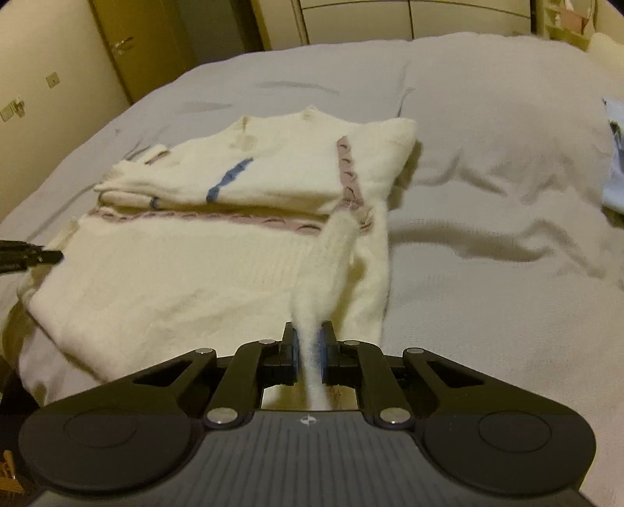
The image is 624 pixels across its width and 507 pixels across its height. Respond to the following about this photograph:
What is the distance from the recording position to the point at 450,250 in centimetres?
22.2

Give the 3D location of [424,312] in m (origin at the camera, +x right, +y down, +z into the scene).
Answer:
(0.075, 0.031, 0.185)

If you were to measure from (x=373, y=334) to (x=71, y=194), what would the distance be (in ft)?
2.00

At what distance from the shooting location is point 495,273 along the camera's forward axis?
0.20m

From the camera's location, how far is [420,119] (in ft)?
1.13

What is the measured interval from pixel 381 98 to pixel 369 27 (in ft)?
5.93

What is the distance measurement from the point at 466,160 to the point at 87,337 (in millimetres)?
378

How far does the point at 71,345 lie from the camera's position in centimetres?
15.5

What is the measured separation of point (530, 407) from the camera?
0.05m

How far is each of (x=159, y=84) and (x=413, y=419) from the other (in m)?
2.51

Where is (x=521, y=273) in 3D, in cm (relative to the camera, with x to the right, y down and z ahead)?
(16.6, 0.5, 19.0)

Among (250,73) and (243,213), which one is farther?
(250,73)

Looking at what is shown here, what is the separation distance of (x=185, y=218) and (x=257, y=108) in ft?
1.10

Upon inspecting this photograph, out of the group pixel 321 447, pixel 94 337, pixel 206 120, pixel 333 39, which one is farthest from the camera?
pixel 333 39

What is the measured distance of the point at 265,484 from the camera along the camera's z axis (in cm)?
3.8

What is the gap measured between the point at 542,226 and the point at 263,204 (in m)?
0.25

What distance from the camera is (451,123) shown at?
304 millimetres

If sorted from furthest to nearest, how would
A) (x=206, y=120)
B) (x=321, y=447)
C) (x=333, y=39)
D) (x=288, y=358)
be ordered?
1. (x=333, y=39)
2. (x=206, y=120)
3. (x=288, y=358)
4. (x=321, y=447)

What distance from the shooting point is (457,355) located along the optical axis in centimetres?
16.0

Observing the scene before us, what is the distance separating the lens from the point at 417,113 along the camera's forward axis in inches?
14.09

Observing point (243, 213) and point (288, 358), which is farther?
point (243, 213)

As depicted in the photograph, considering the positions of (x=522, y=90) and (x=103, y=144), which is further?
(x=103, y=144)

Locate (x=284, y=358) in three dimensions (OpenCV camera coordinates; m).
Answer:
(-0.010, 0.032, 0.097)
